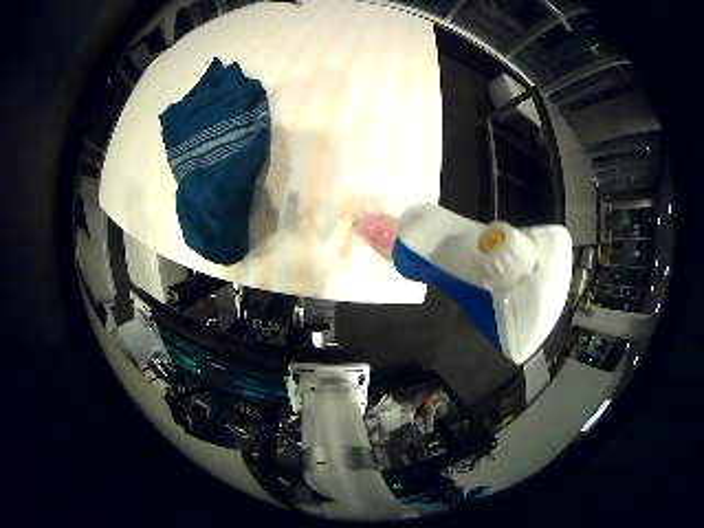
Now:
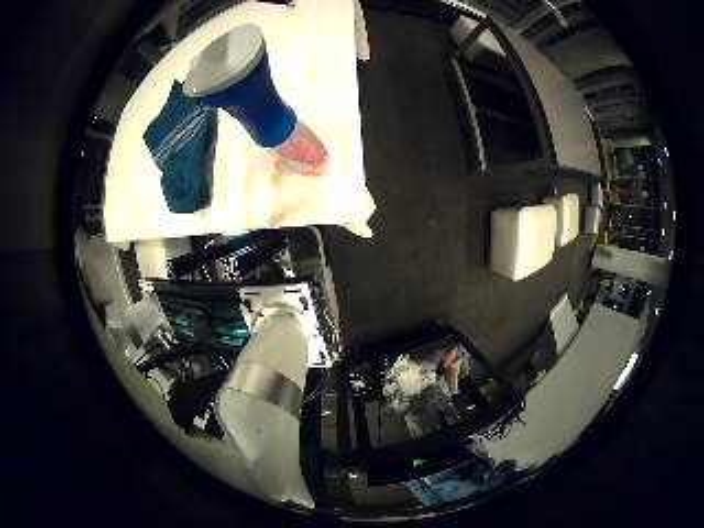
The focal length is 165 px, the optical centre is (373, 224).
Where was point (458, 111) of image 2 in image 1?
[482, 167]
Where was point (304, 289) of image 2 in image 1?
[366, 369]
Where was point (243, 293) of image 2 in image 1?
[294, 369]
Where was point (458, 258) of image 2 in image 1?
[453, 309]
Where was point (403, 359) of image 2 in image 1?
[388, 399]
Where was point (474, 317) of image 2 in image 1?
[455, 364]
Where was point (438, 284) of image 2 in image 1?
[430, 331]
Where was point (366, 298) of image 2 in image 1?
[359, 335]
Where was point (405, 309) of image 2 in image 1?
[394, 350]
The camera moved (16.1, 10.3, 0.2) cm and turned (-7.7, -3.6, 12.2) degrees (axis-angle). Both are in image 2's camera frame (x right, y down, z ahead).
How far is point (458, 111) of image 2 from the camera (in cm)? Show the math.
Same point in image 1: (482, 167)
Lens distortion: too large to triangulate
Estimated depth ≈ 100.2 cm
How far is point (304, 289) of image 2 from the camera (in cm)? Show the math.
Same point in image 1: (366, 369)
Lens distortion: too large to triangulate
Estimated depth ≈ 24.4 cm
